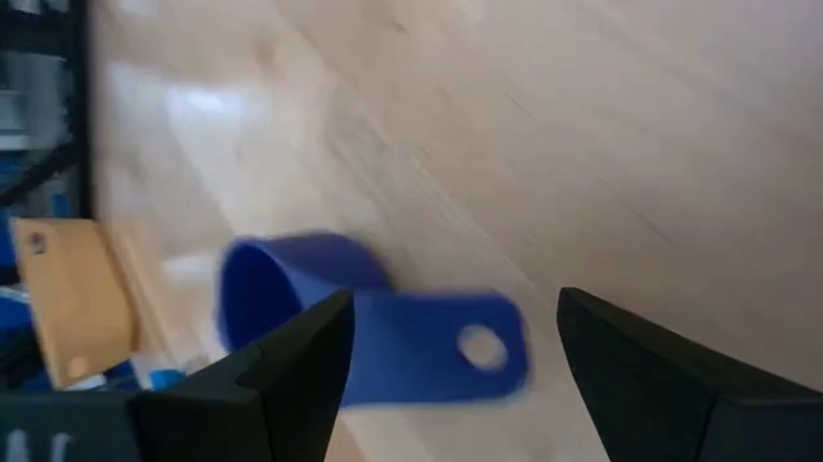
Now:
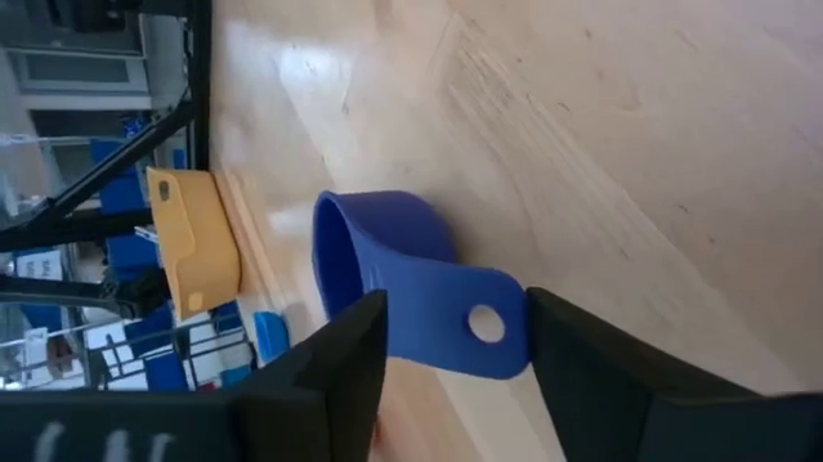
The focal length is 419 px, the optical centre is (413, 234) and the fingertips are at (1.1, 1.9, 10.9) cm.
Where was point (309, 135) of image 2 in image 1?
[202, 180]
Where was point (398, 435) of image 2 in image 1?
out of view
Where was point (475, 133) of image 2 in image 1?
[358, 179]
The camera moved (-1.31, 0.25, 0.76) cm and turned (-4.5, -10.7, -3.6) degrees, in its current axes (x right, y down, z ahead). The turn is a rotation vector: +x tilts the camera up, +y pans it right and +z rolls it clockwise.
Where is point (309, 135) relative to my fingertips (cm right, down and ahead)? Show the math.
Match in image 1: (202, 180)
Lens distortion: small, but the shift is too small to rely on once the turn is undone
Depth: about 29.3 cm
Right of the camera = (x - centre x) * depth / focal length = (309 - 413) * 29.3 / 419 = -7.3 cm
Down from the camera = (y - centre y) * depth / focal length = (135 - 234) * 29.3 / 419 = -6.9 cm
Offset = (right, down, depth) - fingertips = (-7.3, -6.9, 29.3) - (1.1, 1.9, 10.9) = (-8.4, -8.8, 18.4) cm
If I closed now, would that point be between the fingertips? no
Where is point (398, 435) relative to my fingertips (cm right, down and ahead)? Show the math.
Match in image 1: out of view, so can't triangulate
Depth: about 26.1 cm
Right of the camera = (x - centre x) * depth / focal length = (398 - 413) * 26.1 / 419 = -0.9 cm
Down from the camera = (y - centre y) * depth / focal length = (435 - 234) * 26.1 / 419 = 12.5 cm
Offset = (right, down, depth) - fingertips = (-0.9, 12.5, 26.1) - (1.1, 1.9, 10.9) = (-2.0, 10.6, 15.2) cm
If I closed now, would that point be between the fingertips? no
